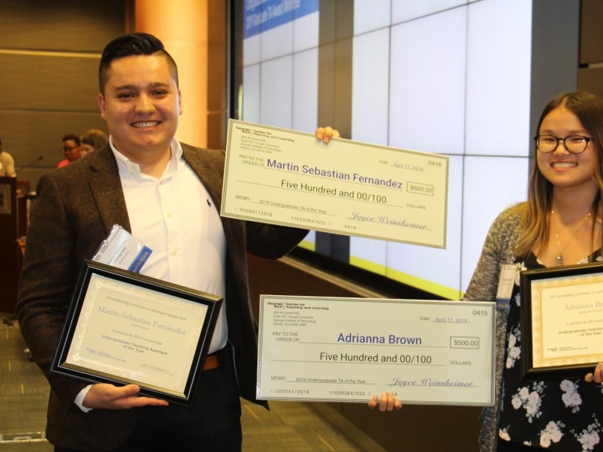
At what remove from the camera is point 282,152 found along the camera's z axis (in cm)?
198

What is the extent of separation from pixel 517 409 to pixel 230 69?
20.3 ft

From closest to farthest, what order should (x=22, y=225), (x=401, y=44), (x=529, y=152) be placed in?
1. (x=529, y=152)
2. (x=401, y=44)
3. (x=22, y=225)

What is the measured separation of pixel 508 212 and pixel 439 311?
317mm

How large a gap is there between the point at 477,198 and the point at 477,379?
65.2 inches

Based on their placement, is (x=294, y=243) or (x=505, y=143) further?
(x=505, y=143)

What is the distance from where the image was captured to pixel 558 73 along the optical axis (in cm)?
280

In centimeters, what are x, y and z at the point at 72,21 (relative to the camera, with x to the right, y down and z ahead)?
(-283, -253, 1043)

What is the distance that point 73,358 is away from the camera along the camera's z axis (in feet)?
5.84

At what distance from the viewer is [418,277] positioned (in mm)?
4135

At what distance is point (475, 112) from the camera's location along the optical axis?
355cm

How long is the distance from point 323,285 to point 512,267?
3020 millimetres

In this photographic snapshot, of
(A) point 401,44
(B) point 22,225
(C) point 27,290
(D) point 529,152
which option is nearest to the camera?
(C) point 27,290

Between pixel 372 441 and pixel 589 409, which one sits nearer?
pixel 589 409

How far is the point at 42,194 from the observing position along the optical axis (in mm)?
1902

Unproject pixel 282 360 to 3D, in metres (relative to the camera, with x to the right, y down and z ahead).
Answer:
(-0.05, 0.32, 1.98)

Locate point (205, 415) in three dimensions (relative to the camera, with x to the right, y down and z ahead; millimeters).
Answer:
(-222, 440, 1933)

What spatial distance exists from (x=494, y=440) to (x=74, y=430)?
982 mm

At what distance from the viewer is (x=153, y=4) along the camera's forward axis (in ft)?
27.5

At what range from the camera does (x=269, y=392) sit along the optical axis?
1964 millimetres

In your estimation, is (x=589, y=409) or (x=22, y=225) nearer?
(x=589, y=409)

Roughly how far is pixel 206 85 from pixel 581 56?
5.93 metres

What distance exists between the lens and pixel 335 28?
5195 millimetres
